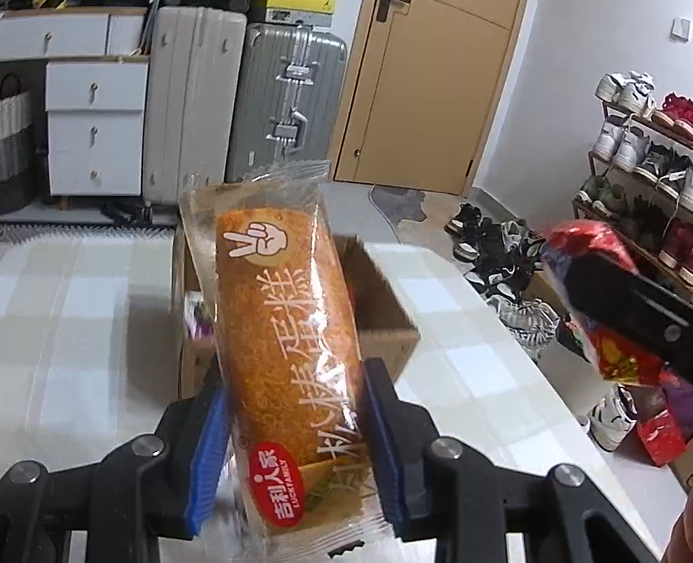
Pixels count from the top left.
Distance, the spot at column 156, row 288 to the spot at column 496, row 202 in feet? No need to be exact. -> around 8 ft
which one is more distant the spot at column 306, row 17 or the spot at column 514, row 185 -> the spot at column 514, row 185
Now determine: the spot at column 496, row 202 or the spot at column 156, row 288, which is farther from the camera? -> the spot at column 496, row 202
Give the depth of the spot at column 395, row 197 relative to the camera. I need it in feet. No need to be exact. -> around 8 ft
